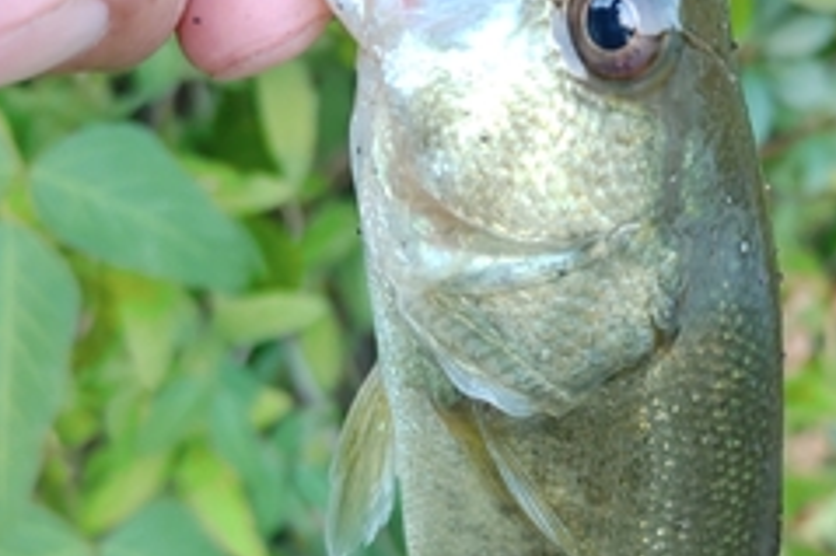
distance from camera to the green leaf seen at (5, 354), in m?
Answer:
0.393 m from the camera.
